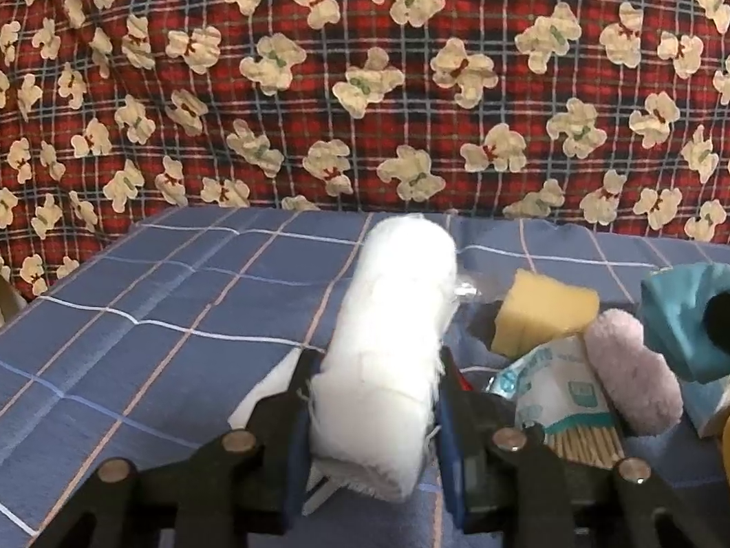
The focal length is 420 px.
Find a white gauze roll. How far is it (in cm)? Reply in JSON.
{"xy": [373, 391], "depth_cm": 8.9}
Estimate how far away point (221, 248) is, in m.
0.406
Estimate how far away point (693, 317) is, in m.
0.111
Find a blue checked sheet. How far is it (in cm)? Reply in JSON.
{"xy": [136, 356], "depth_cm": 24.6}
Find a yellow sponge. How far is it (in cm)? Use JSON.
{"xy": [541, 310], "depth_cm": 24.6}
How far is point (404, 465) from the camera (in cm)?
8.2
